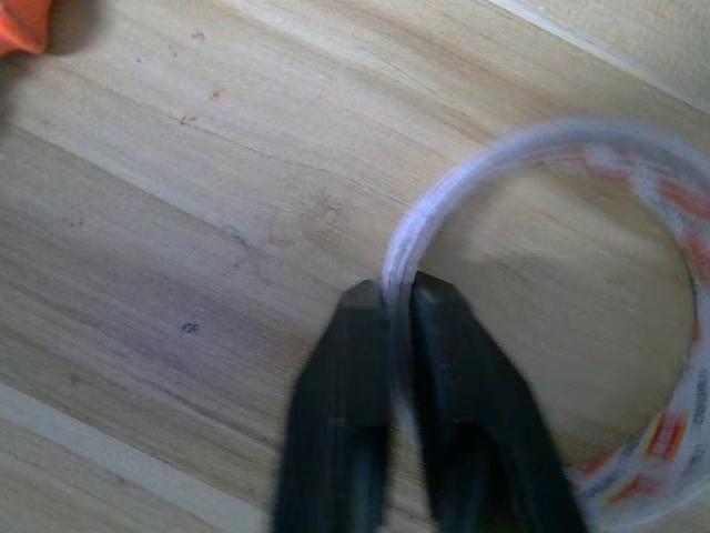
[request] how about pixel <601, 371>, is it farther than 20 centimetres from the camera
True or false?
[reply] false
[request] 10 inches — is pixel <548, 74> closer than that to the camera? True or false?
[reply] true
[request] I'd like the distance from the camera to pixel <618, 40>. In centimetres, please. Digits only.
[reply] 10.8
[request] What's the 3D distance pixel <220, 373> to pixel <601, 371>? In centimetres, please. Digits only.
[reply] 9.5
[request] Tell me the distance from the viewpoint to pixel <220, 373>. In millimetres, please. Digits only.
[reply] 107
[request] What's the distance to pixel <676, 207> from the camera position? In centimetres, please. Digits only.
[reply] 10.4
